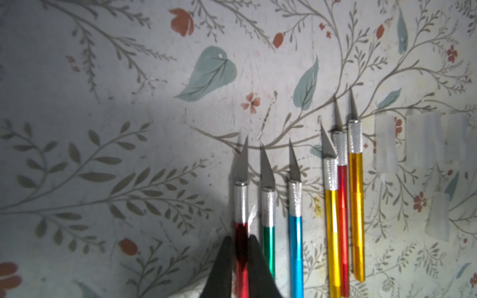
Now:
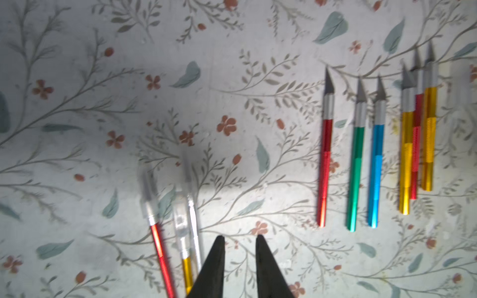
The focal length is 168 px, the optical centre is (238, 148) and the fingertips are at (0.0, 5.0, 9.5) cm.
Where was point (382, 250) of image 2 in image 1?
out of view
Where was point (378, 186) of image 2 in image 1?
[302, 294]
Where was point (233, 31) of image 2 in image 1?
out of view
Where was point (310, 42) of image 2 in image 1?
[171, 98]
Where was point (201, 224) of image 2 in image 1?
out of view
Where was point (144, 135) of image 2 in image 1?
out of view
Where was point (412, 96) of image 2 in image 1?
[334, 170]
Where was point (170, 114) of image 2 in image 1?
out of view
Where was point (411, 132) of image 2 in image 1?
[337, 213]
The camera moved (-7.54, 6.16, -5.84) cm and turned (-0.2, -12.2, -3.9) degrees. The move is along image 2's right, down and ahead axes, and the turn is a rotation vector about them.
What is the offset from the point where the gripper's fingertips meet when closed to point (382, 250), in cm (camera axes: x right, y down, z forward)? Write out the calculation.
Same point in image 1: out of view, so can't triangulate
Estimated depth: about 17.3 cm
Right of the camera: about 15.0 cm
Down from the camera: about 9.9 cm
Offset = (right, down, depth) - fingertips = (15.0, 9.9, 17.3) - (0.0, 5.0, 9.5) = (15.0, 4.9, 7.8) cm
Between the fingers? no
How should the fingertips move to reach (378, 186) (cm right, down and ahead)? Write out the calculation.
Same point in image 1: (302, 294)
Lens distortion: small
Corrected for the turn = (302, 294) rotated by (0.2, 12.2, 3.9) degrees = (335, 314)
Shift in y = 314 - 186 = 128 px
Pixels from centre = 314 - 148 = 166 px
Depth = (focal length * move down - pixels from centre * move ahead) / shift = (168 * 6.16 - 166 * (-5.84)) / 128 = (1034.88 - (-969.44)) / 128 = 2004.32 / 128 = 15.7 cm
Right of the camera: about 13.3 cm
Down from the camera: about 3.3 cm
Offset = (right, down, depth) - fingertips = (13.3, 3.3, 15.7) - (0.0, 5.0, 9.5) = (13.3, -1.7, 6.2) cm
Between the fingers? no
